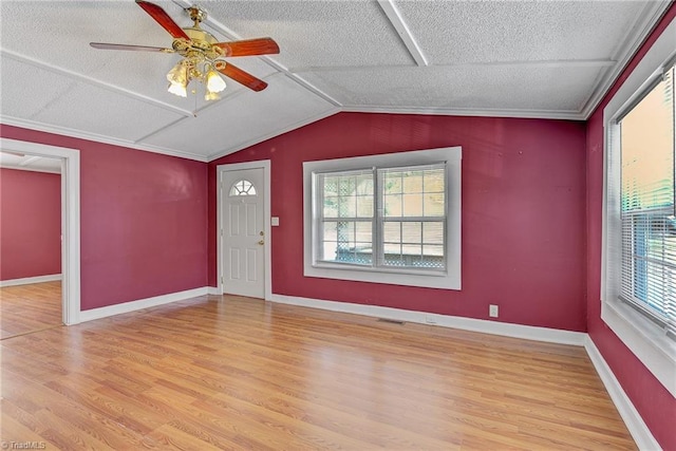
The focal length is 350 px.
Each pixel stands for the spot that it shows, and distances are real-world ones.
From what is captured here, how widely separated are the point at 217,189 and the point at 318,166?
1963 millimetres

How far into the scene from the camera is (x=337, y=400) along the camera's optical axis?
7.68 ft

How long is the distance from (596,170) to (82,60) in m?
4.27

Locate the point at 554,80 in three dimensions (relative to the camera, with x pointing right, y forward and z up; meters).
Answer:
(1.67, 2.70, 1.12)

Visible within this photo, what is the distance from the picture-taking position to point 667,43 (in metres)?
1.66

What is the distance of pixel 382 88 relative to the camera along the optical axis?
3.44m

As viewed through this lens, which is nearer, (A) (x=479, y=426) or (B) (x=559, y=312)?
(A) (x=479, y=426)

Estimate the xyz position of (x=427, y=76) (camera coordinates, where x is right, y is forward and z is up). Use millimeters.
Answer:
(770, 3006, 1284)

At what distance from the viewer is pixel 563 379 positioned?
2.62m

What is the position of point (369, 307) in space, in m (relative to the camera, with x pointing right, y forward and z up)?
(0.39, 4.38, -1.04)

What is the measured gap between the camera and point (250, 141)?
17.1ft

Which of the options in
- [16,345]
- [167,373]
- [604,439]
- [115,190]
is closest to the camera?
[604,439]

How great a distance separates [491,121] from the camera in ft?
12.0

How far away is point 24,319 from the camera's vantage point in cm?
424

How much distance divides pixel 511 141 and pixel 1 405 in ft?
15.3

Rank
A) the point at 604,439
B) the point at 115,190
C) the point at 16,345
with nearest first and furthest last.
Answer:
the point at 604,439, the point at 16,345, the point at 115,190

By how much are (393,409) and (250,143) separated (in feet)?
13.9

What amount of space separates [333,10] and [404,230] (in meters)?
2.61

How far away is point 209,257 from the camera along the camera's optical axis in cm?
576

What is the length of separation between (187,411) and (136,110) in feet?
10.2

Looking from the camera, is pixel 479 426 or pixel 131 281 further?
pixel 131 281

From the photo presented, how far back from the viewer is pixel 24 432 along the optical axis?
2.00 metres
